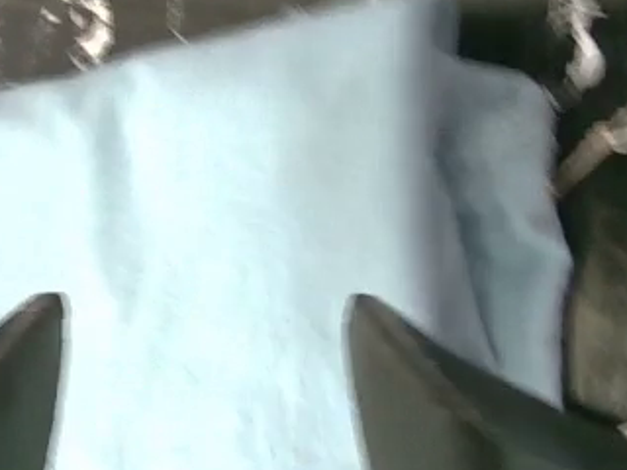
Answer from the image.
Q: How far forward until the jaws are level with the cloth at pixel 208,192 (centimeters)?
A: 7.0
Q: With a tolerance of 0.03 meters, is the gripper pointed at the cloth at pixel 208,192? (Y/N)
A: N
